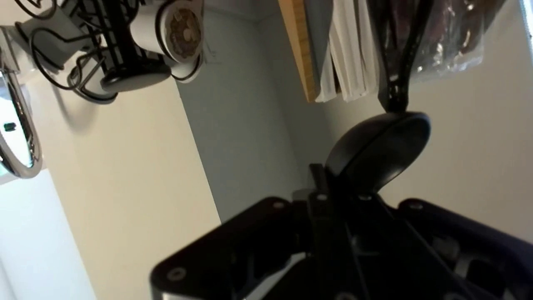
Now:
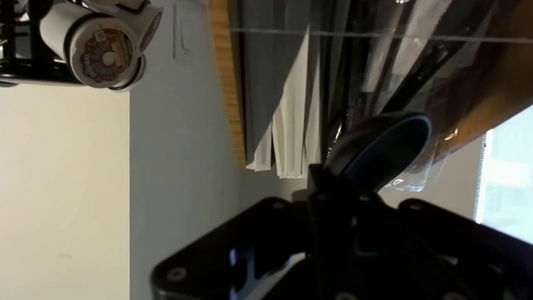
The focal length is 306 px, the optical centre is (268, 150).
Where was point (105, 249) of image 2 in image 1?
hidden
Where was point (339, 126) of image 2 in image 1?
[388, 24]
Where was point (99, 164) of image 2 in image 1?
[175, 175]
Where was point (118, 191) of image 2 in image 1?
[199, 192]
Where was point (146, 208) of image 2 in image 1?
[227, 200]
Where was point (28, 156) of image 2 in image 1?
[115, 191]
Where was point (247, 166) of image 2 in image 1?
[316, 99]
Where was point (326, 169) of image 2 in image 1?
on the gripper
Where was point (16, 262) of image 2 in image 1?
[134, 285]
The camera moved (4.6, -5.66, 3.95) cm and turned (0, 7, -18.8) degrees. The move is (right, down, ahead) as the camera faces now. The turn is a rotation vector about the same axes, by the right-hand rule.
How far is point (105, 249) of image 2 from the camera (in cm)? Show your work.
In image 1: hidden, so can't triangulate
Depth by eye ≈ 63.8 cm
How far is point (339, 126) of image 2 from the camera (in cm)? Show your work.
In image 1: (388, 24)
Lens distortion: small
With the camera's turn undone = (388, 24) rotated by (0, -7, 18.8) degrees = (379, 67)
Shift in y = 67 − 126 = -59 px
Pixels from centre = 67 − 150 = -83 px
Depth = (focal length × move down − pixels from centre × move ahead) / shift = (306 × (-5.66) − (-83) × 3.95) / (-59) = (-1731.96 − (-327.85)) / (-59) = -1404.11 / (-59) = 23.8 cm
